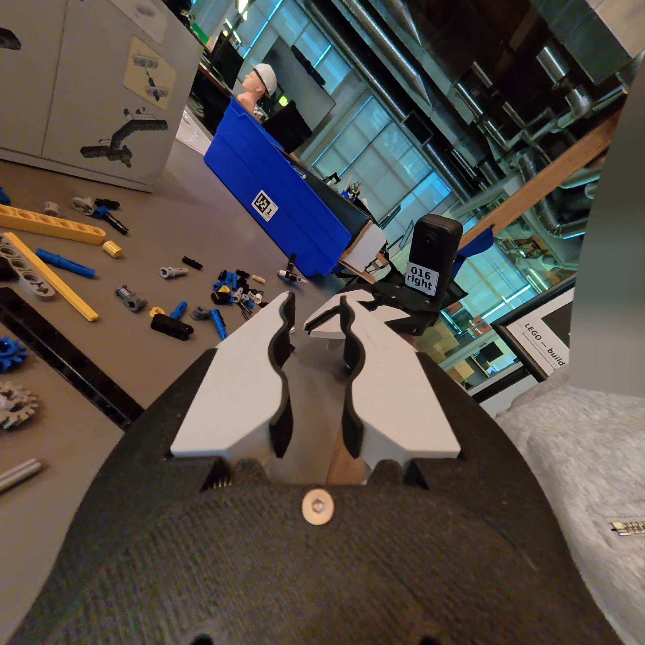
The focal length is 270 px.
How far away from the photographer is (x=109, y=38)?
0.165m

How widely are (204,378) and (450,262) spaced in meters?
0.262

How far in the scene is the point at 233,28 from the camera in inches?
145.83

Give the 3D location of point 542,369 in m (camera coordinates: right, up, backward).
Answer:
(0.504, -0.107, -0.621)

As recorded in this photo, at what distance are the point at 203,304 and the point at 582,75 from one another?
3.458 metres

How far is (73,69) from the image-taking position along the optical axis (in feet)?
0.522

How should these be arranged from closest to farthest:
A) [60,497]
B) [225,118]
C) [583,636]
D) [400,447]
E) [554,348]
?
[583,636] → [400,447] → [60,497] → [225,118] → [554,348]

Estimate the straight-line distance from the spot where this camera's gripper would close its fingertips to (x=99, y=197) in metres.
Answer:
0.188

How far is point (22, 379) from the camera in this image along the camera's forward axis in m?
0.102

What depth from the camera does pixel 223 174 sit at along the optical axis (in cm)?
44.6

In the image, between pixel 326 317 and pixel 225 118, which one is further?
pixel 225 118

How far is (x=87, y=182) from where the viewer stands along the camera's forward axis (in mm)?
200

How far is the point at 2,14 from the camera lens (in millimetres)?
127

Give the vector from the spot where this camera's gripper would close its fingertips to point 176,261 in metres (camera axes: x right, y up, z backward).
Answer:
(-0.119, 0.036, -0.068)

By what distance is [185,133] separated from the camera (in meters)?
0.475

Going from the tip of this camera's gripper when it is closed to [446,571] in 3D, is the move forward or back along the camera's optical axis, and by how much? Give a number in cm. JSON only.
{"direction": "back", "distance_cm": 11.0}

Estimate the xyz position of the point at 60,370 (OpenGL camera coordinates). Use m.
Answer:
(-0.107, -0.020, -0.111)

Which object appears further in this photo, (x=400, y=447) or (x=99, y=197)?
(x=99, y=197)

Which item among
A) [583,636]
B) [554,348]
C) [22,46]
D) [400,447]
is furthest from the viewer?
[554,348]

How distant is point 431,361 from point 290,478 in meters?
0.124

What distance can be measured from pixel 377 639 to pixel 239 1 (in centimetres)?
693.5

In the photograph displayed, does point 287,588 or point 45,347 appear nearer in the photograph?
point 287,588

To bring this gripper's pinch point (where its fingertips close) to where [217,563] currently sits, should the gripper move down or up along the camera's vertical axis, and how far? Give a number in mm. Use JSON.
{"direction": "down", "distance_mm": 53}

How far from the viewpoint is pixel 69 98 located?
0.542 ft

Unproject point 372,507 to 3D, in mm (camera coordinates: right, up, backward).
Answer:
(9, -34, -50)

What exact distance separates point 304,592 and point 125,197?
0.927 feet
